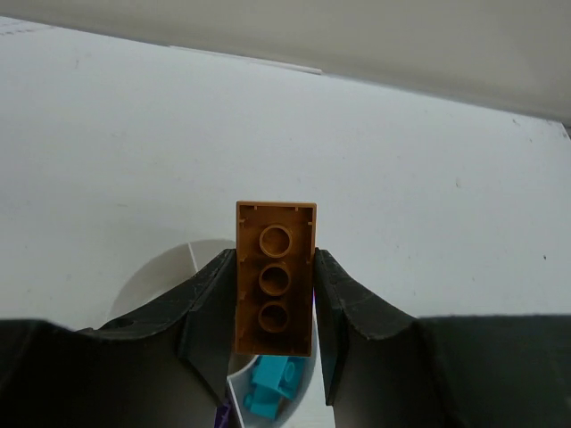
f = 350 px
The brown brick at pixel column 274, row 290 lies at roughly 138 mm from the camera.
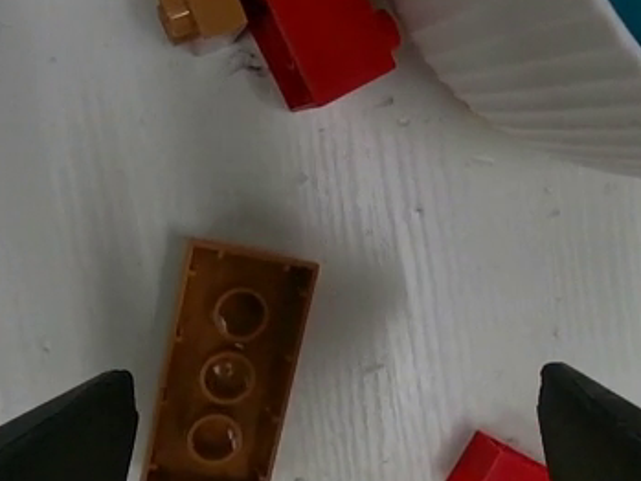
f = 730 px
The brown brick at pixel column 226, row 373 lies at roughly 178 mm from the camera.
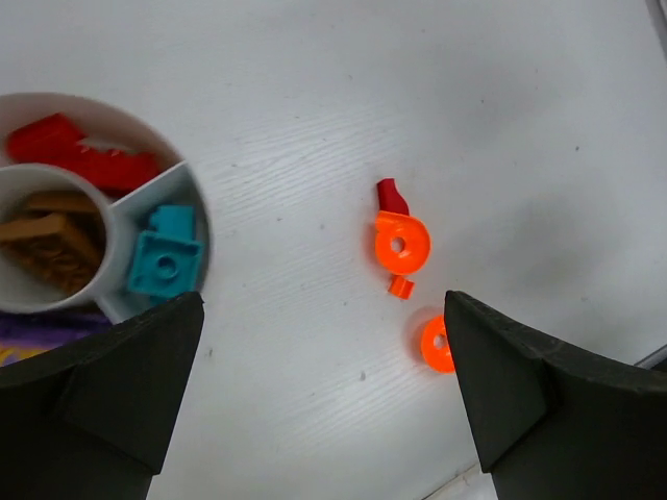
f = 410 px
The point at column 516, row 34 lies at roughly 393 mm from the camera.
